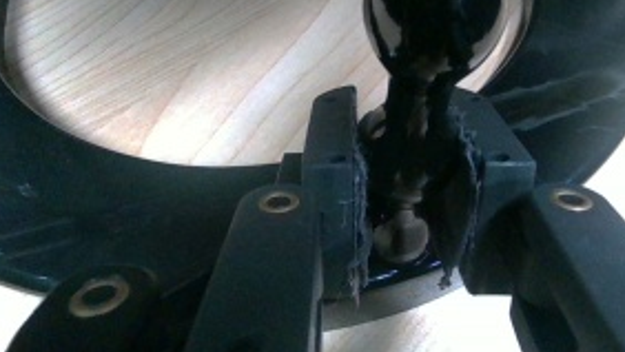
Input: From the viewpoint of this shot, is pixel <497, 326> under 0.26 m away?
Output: yes
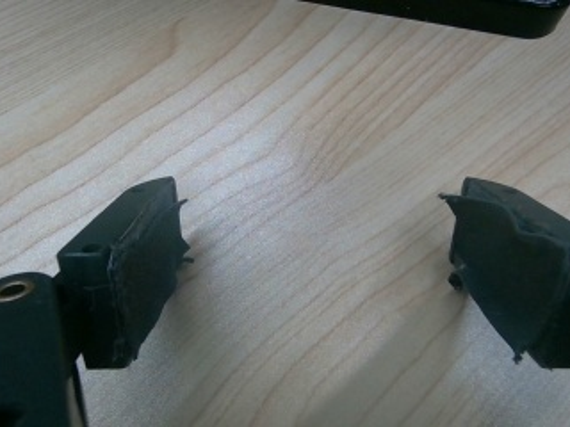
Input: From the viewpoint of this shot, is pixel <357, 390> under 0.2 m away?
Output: yes
